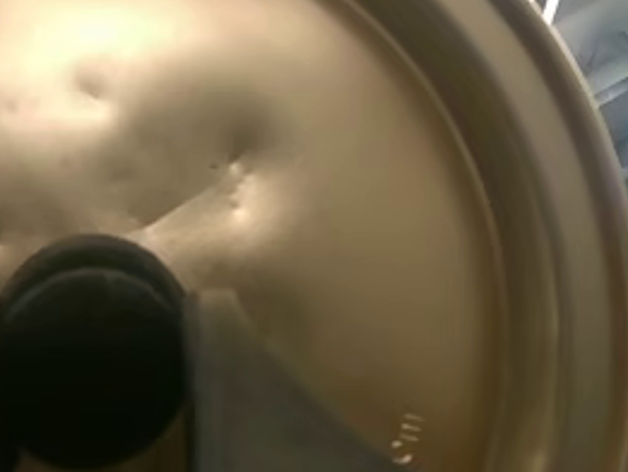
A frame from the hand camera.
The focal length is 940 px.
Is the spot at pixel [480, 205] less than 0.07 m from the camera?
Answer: no
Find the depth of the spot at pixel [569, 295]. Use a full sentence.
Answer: The estimated depth of the spot at pixel [569, 295] from the camera is 0.153 m.
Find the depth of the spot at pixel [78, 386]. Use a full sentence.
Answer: The spot at pixel [78, 386] sits 0.120 m from the camera.
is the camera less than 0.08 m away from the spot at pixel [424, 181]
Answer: no
